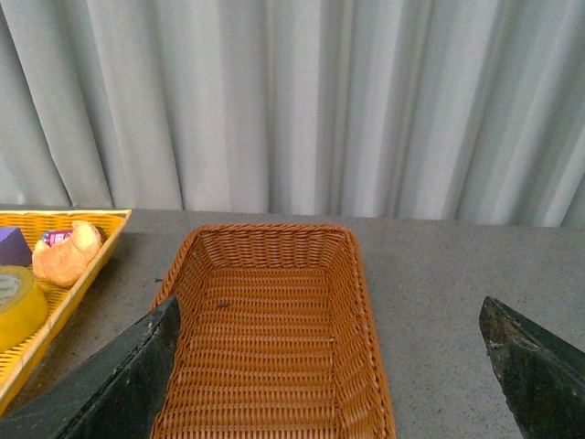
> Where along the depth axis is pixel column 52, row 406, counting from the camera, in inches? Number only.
2.5
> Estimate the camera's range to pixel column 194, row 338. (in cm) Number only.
42.9
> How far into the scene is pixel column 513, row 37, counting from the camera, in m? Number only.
0.574
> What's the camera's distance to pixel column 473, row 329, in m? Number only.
0.462
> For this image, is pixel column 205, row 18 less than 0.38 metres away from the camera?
no
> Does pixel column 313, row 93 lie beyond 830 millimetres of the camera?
no
